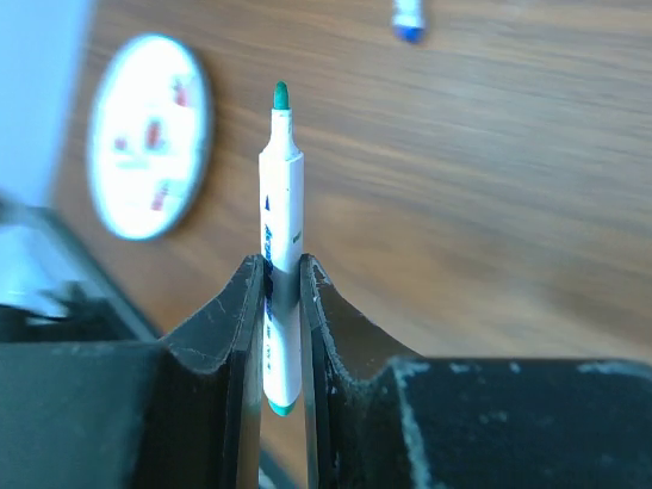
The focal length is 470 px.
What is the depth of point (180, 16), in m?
0.476
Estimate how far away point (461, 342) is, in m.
0.255
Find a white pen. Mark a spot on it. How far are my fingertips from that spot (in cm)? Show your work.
Where the fingertips would meet: at (282, 266), depth ≈ 14.9 cm
White pen: at (281, 160), depth ≈ 12.7 cm
Forward = object depth - fingertip depth = 12.7 - 14.9 = -2.2 cm
Right of the fingertips ≈ 0.0 cm
Down from the fingertips ≈ -3.1 cm
Straight-line distance = √(forward² + right² + down²) = √((-2.2)² + 0.0² + (-3.1)²) = 3.8 cm
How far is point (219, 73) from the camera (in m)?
0.423
